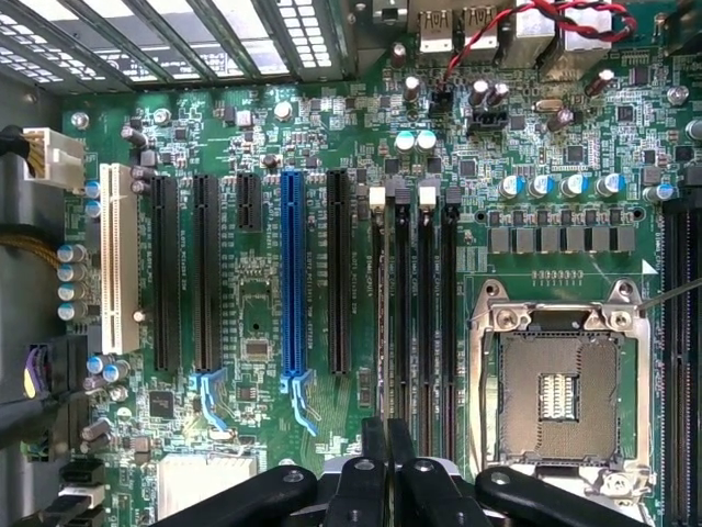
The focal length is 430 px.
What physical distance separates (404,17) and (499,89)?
1.91 inches

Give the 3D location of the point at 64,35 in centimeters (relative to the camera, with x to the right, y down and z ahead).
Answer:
(-10.6, -8.6, 15.8)

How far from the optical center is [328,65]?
183 mm

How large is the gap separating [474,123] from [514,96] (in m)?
0.027

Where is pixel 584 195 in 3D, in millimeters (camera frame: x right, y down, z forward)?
(102, -32, 187)

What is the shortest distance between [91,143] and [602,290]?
0.247 metres

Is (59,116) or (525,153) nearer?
(525,153)

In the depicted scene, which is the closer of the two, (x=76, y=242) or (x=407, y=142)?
(x=407, y=142)

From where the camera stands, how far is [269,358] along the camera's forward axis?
0.202 meters

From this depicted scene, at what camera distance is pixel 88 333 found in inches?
8.15

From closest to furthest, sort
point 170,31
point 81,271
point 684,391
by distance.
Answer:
point 170,31, point 684,391, point 81,271

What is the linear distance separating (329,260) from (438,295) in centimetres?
5.1

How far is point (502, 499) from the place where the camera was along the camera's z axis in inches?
3.51

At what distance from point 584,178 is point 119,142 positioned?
0.212 metres

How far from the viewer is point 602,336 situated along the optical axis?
0.604 ft

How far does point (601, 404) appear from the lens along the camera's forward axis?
18.6 centimetres

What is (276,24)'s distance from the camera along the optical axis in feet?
0.497

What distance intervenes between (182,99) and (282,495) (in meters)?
0.184

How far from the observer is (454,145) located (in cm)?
19.2

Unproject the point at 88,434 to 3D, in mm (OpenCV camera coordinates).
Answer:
(-121, 77, 198)

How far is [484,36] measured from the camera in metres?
0.173

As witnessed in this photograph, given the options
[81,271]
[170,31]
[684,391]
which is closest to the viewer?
[170,31]
